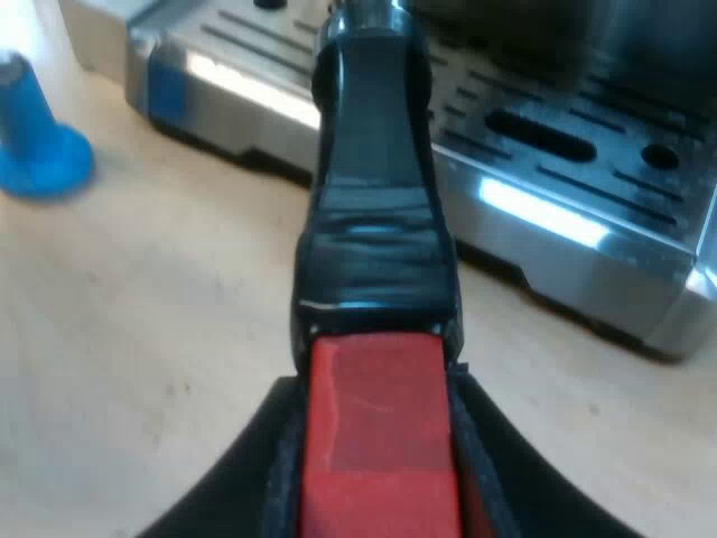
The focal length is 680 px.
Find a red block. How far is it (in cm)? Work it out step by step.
Location: (379, 473)
Opposite edges: (306, 435), (449, 435)
Apparent size = 449 - 306 = 143 px
True size ≈ 2.0 cm
Depth = focal length * true size / apparent size = 680 * 2.0 / 143 = 9.5 cm
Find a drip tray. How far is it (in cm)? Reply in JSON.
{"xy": [576, 161], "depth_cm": 33.2}
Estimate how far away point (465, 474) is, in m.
0.088
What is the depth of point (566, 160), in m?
0.328
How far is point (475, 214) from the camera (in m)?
0.321
